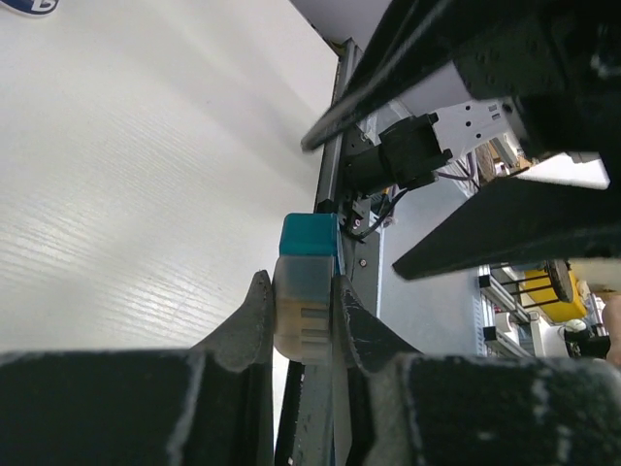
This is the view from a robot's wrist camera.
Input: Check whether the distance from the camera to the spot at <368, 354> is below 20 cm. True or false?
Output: True.
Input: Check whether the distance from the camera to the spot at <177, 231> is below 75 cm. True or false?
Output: True.
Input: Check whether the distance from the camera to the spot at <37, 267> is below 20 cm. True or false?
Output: False.
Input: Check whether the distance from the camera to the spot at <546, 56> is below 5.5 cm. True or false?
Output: False.
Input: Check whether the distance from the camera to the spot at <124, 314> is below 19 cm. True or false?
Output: False.
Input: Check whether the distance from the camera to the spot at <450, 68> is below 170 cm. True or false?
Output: True.
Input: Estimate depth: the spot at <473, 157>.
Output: It's about 94.9 cm away.
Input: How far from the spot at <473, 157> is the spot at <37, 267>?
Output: Approximately 93.8 cm.
